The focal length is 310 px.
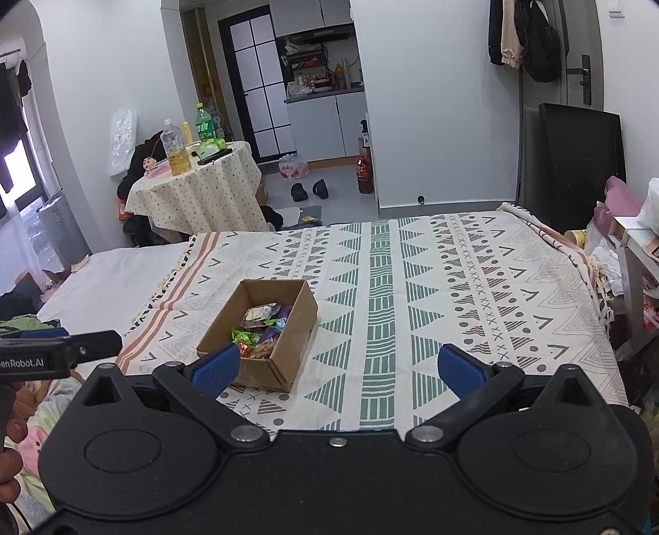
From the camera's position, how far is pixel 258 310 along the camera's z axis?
597 millimetres

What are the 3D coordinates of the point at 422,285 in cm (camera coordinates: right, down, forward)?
(19.0, 3.3, 67.3)

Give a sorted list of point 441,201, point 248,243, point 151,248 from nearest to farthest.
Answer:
point 248,243 < point 151,248 < point 441,201

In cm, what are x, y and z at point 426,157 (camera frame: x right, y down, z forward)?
(53.1, -67.9, 170.4)

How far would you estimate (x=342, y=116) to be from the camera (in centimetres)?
269.0

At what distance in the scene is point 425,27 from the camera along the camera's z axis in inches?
48.08

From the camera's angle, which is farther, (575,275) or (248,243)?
(248,243)

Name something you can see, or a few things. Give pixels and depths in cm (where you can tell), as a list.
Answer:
- blanket (453, 288): 64.5 cm
- snack box (258, 333)

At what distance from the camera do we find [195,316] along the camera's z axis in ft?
2.39

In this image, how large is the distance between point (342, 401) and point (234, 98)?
3.63m

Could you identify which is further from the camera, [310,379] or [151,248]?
[151,248]

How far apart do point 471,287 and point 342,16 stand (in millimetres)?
2869

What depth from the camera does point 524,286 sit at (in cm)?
59.4

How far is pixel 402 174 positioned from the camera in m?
1.79

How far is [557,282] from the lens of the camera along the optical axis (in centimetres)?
55.2

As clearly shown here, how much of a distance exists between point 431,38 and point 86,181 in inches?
84.33

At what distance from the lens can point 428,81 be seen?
141.8cm

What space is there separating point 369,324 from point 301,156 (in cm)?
274.4
